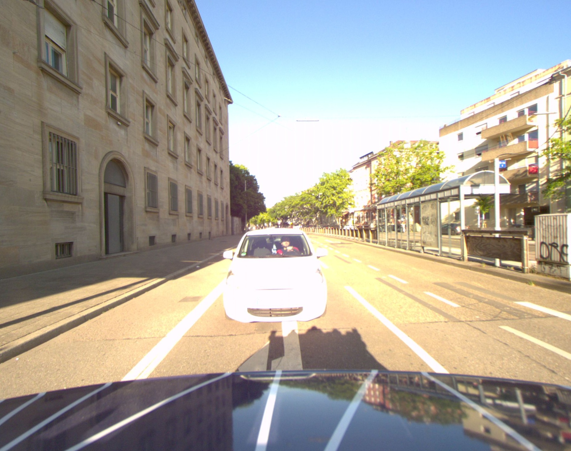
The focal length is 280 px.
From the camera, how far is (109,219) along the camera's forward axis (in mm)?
12507

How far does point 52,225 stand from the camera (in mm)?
9049

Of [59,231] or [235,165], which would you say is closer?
[59,231]

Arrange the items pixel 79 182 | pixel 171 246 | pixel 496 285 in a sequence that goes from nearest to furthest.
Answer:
pixel 496 285
pixel 79 182
pixel 171 246

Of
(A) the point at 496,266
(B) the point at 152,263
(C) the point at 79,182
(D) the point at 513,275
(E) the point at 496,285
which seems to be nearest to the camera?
(E) the point at 496,285

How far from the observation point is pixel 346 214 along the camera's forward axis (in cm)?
7593

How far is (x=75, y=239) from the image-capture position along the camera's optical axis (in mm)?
10036

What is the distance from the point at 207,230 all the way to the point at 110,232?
52.0 ft

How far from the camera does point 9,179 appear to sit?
7.63 meters

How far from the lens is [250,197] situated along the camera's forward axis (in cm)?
5377

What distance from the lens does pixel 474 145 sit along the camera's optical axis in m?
38.3

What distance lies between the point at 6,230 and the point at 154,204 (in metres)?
9.04

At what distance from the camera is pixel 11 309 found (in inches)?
211

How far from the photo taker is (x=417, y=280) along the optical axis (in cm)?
798

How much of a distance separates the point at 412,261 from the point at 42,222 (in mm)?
13101

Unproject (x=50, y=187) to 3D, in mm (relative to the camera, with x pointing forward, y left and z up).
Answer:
(8938, 7585, 1210)

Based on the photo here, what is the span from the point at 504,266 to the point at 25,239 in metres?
14.7

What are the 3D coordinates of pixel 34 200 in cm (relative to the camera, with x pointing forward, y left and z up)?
(841, 763, 77)

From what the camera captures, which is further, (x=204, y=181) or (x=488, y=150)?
(x=488, y=150)

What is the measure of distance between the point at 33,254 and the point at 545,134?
42.2 meters

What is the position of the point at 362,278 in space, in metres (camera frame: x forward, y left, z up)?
(8.45, -2.27, -1.59)

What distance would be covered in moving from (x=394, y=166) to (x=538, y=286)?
38015 mm
